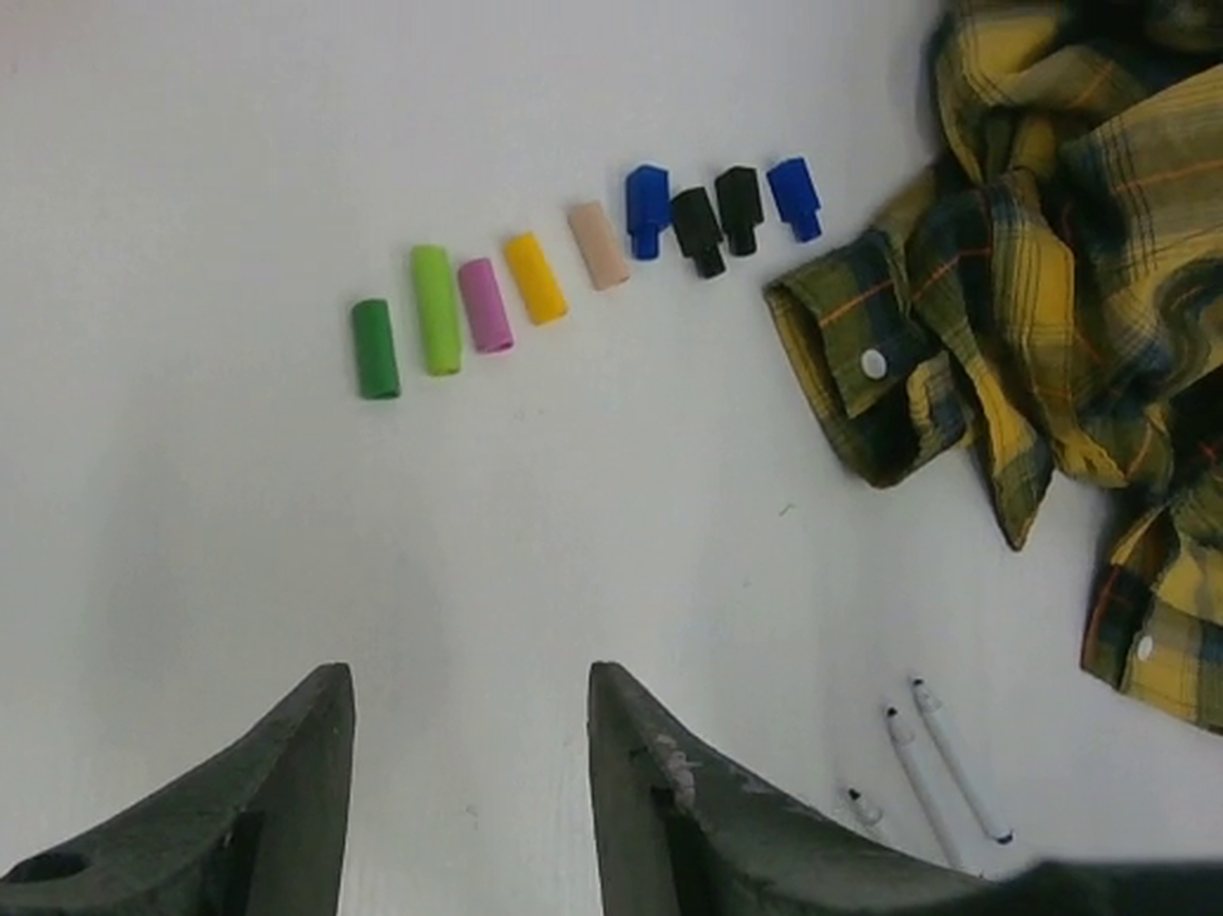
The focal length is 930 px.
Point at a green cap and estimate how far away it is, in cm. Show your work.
Pixel: (370, 315)
Edges: (369, 301), (381, 398)
Span in the image = √((381 - 369)² + (398 - 301)²) = 98 px
Actual span ≈ 3.1 cm
Distance from the camera = focal length × actual span / span in the image = 930 × 3.1 / 98 = 29.4 cm
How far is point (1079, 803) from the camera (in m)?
0.428
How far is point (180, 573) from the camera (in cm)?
26.1
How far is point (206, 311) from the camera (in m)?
0.274
